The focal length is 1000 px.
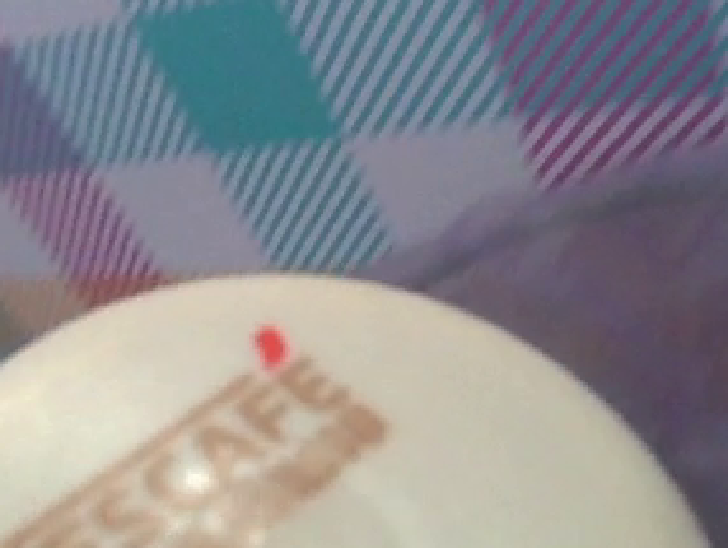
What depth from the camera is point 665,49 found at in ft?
1.343

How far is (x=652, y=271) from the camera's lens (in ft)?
1.162

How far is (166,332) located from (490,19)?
1.242ft

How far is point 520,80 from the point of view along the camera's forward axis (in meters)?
0.442

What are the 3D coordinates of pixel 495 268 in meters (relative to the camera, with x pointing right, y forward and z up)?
(0.045, 0.358, 0.001)

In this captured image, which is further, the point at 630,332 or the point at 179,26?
the point at 179,26

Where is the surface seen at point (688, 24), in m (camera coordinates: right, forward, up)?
(0.121, 0.399, 0.094)

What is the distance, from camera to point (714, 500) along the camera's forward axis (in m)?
0.397

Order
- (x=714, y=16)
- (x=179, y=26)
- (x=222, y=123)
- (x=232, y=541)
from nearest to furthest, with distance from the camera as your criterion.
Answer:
(x=232, y=541) < (x=714, y=16) < (x=179, y=26) < (x=222, y=123)

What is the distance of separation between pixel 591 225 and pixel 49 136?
1.147 ft

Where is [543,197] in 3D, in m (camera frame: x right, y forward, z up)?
(0.061, 0.358, 0.026)

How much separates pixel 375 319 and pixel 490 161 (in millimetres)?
418

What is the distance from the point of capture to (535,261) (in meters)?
0.356

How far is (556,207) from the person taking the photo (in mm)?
355

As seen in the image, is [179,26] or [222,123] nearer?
[179,26]

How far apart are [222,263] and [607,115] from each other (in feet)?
0.851

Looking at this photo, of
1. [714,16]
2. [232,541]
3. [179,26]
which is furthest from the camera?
[179,26]

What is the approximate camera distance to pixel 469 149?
0.479 metres

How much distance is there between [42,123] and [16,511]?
1.801 feet

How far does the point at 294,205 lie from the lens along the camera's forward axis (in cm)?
54.7

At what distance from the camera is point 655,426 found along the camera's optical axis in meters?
0.389

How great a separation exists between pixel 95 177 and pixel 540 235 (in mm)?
326

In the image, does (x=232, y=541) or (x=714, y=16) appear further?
(x=714, y=16)
